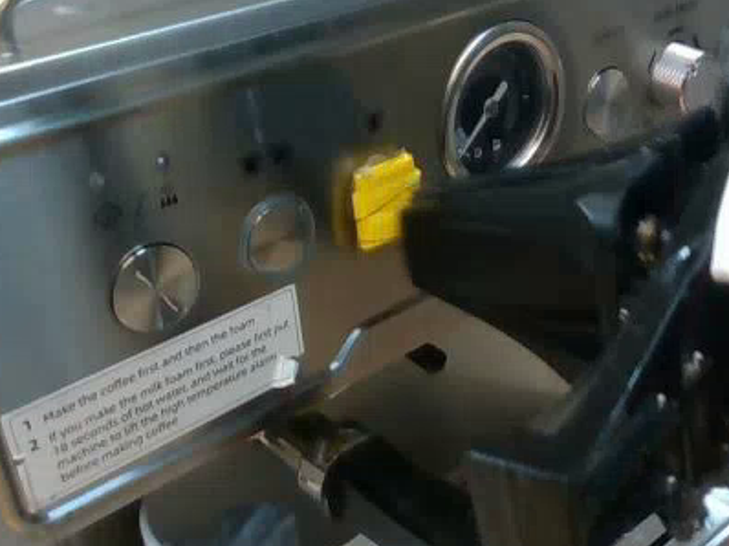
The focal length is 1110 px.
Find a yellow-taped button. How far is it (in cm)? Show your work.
Pixel: (383, 184)
Edges: (386, 158), (386, 242)
Size in pixels = 242 − 158 = 84 px
True size ≈ 2.0 cm
Depth = focal length × true size / size in pixels = 1110 × 2.0 / 84 = 26.4 cm
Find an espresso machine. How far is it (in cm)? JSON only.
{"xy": [196, 79], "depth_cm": 21.8}
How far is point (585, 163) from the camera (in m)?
0.237
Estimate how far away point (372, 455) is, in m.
0.300
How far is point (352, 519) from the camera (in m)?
0.302
